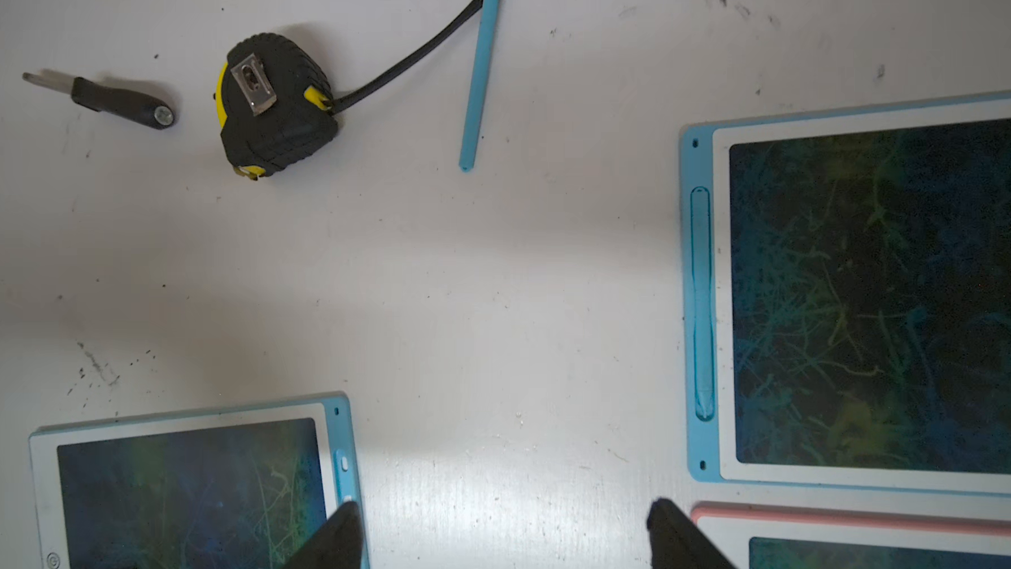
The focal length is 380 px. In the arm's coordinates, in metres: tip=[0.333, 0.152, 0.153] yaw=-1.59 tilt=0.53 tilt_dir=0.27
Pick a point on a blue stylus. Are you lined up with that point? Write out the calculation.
Blue stylus: at (483, 57)
Going straight down, the gripper lands at: (535, 409)
Error right in the image ≈ -0.034 m
Error up in the image ≈ 0.209 m
Image right, in the arm's axes = (cos(yaw), sin(yaw)) = (cos(-1.59), sin(-1.59)) = (-0.019, -1.000)
Image up, in the arm's axes = (-sin(yaw), cos(yaw)) = (1.000, -0.019)
Move = error right × image right + error up × image up = -0.034 × (-0.019, -1.000) + 0.209 × (1.000, -0.019) = (0.210, 0.030) m
New position = tip + move = (0.333, 0.152) + (0.210, 0.030) = (0.543, 0.182) m
Length of the move = √(0.210² + 0.030²) = 0.212 m
Lined up (within 0.02 m)? 0.212 ≥ 0.02, so no
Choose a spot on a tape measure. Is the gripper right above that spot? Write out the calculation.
Tape measure: at (279, 107)
Going straight down, the gripper lands at: (535, 409)
Error right in the image ≈ -0.158 m
Error up in the image ≈ 0.176 m
Image right, in the arm's axes = (cos(yaw), sin(yaw)) = (cos(-1.59), sin(-1.59)) = (-0.019, -1.000)
Image up, in the arm's axes = (-sin(yaw), cos(yaw)) = (1.000, -0.019)
Move = error right × image right + error up × image up = -0.158 × (-0.019, -1.000) + 0.176 × (1.000, -0.019) = (0.179, 0.155) m
New position = tip + move = (0.333, 0.152) + (0.179, 0.155) = (0.512, 0.307) m
Length of the move = √(0.179² + 0.155²) = 0.237 m
Lined up (within 0.02 m)? 0.237 ≥ 0.02, so no
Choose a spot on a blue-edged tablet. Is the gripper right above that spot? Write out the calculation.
Blue-edged tablet: at (859, 227)
Going straight down, the gripper lands at: (535, 409)
Error right in the image ≈ 0.177 m
Error up in the image ≈ 0.100 m
Image right, in the arm's axes = (cos(yaw), sin(yaw)) = (cos(-1.59), sin(-1.59)) = (-0.019, -1.000)
Image up, in the arm's axes = (-sin(yaw), cos(yaw)) = (1.000, -0.019)
Move = error right × image right + error up × image up = 0.177 × (-0.019, -1.000) + 0.100 × (1.000, -0.019) = (0.097, -0.179) m
New position = tip + move = (0.333, 0.152) + (0.097, -0.179) = (0.430, -0.027) m
Length of the move = √(0.097² + (-0.179)²) = 0.204 m
Lined up (within 0.02 m)? 0.204 ≥ 0.02, so no
